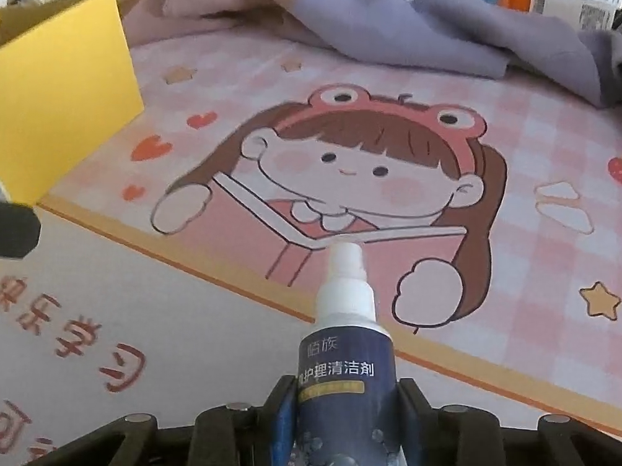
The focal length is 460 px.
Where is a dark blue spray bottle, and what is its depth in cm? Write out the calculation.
Pixel: (345, 361)
Edges: (297, 380), (397, 379)
Span in pixels = √((397 - 297)² + (380 - 379)²) = 100 px
Real span ≈ 2.8 cm
Distance from the camera = focal length · real span / span in pixels = 460 · 2.8 / 100 = 12.9 cm
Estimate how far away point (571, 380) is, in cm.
19.5
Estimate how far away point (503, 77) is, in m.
0.370
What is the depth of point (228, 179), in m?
0.288
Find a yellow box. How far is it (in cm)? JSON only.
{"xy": [20, 114], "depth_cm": 24.3}
